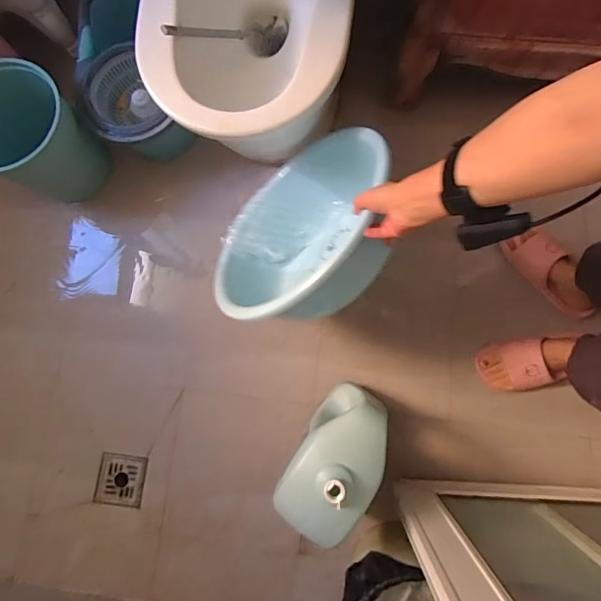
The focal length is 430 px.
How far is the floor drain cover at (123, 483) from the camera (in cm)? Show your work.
Endpoints: (125, 454), (116, 505)
Actual size: about 11.5 cm
Size in pixels = sqrt((125 - 116)^2 + (505 - 454)^2) = 52 px
Depth = focal length * actual size / size in pixels = 430 * 11.5 / 52 = 95.1 cm
